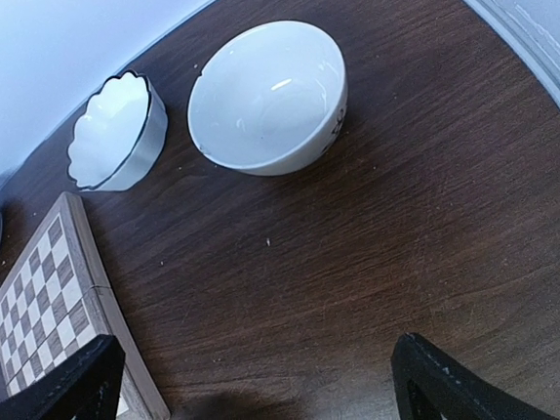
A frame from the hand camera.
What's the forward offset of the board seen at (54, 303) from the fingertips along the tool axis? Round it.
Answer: The board seen at (54, 303): 17 cm.
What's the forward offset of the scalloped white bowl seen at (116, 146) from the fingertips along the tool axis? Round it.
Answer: The scalloped white bowl seen at (116, 146): 29 cm.
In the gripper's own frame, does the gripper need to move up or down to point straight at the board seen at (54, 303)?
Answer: You'd move down.
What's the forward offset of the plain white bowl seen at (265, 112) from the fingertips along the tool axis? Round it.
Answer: The plain white bowl seen at (265, 112): 19 cm.
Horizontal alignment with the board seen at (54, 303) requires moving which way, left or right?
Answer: Hmm, left.
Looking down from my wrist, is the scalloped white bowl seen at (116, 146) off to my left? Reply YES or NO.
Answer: YES
